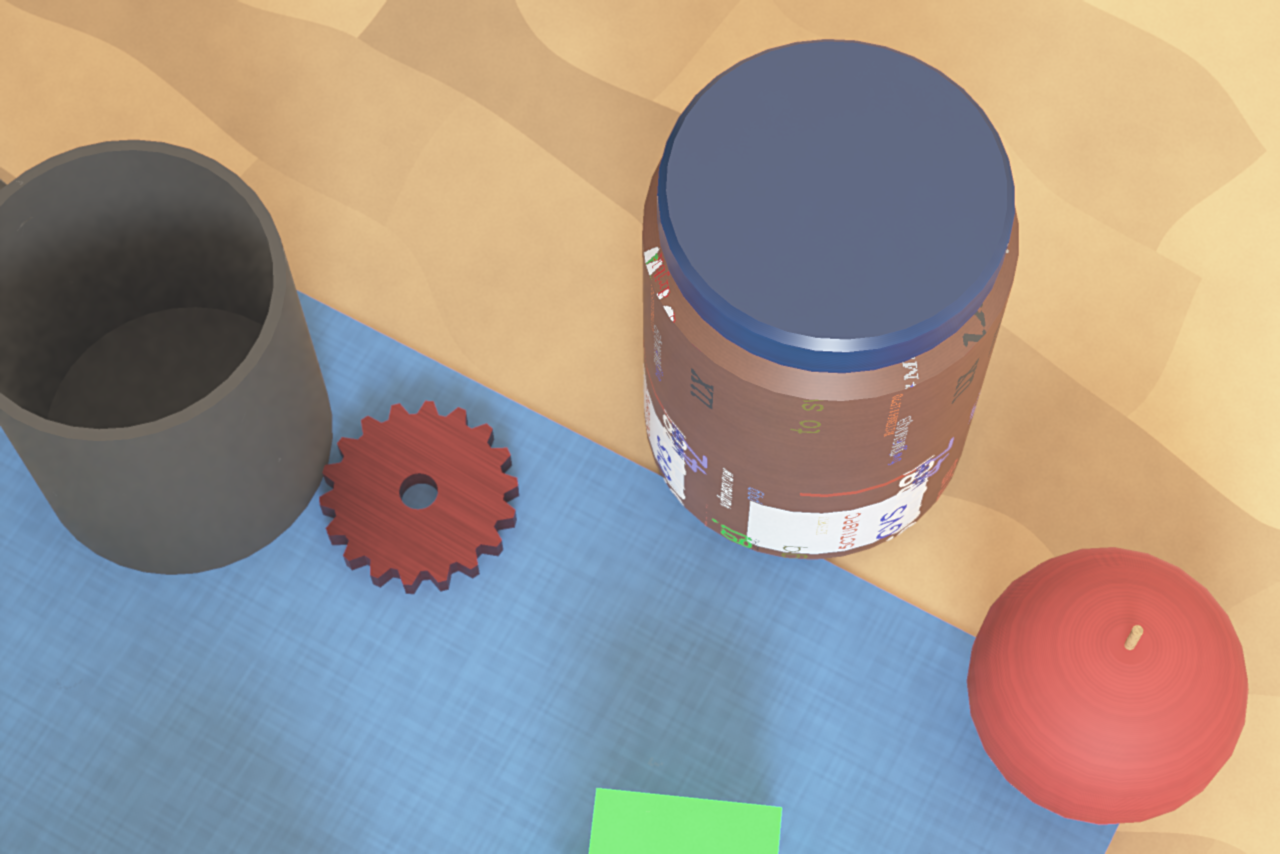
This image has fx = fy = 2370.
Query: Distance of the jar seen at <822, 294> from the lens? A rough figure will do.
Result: about 52 centimeters
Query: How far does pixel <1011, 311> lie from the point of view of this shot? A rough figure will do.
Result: about 66 centimeters
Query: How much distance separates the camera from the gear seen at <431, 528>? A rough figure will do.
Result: about 62 centimeters
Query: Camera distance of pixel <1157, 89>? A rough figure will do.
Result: about 69 centimeters
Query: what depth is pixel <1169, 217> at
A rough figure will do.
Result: about 67 centimeters
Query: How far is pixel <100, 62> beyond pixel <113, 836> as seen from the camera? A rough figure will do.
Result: about 9 centimeters
